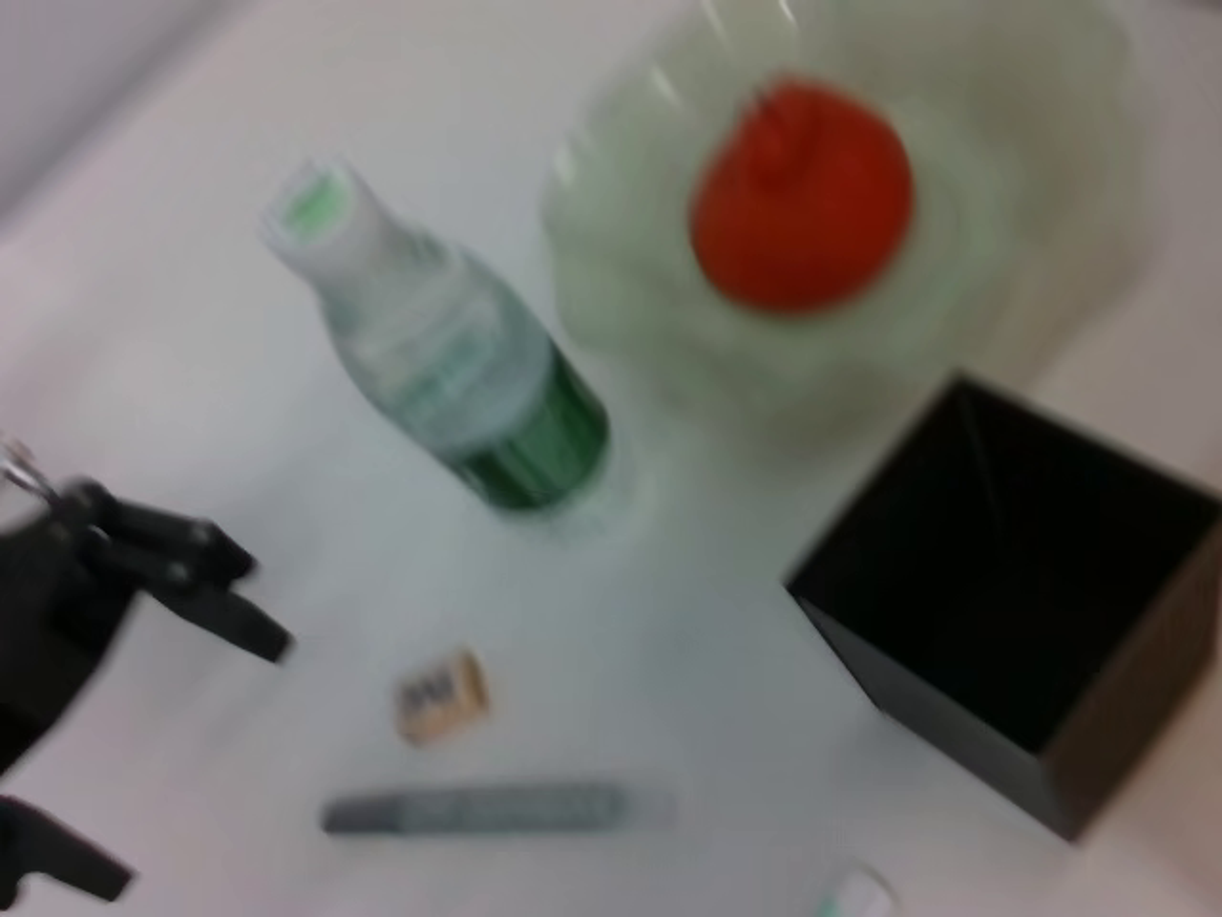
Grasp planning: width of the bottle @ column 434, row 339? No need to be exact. roughly 55 millimetres
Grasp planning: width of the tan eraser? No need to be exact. roughly 35 millimetres
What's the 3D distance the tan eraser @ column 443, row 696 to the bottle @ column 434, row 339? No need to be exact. roughly 143 millimetres
